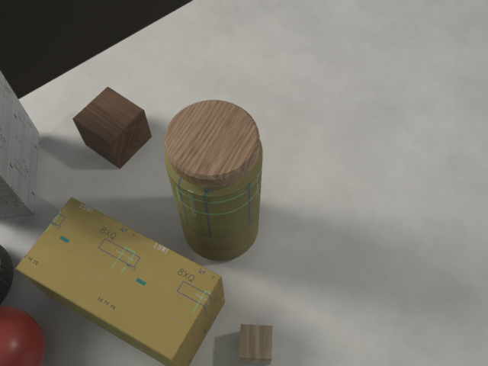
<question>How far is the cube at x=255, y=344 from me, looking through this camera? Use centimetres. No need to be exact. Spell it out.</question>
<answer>Forty centimetres</answer>
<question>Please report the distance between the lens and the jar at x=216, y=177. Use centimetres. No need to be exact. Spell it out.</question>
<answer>Thirty-two centimetres</answer>
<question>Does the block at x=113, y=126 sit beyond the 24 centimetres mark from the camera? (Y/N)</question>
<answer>Y</answer>
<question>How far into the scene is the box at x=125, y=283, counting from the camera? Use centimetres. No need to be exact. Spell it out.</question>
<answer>Thirty-seven centimetres</answer>
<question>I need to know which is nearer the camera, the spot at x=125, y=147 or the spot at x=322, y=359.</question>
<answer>The spot at x=322, y=359</answer>
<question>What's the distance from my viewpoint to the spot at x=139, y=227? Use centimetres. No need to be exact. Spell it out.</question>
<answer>Forty-seven centimetres</answer>
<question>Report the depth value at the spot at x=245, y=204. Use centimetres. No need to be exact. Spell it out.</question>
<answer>Thirty-seven centimetres</answer>
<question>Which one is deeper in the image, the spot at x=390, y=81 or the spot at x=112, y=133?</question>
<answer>The spot at x=390, y=81</answer>
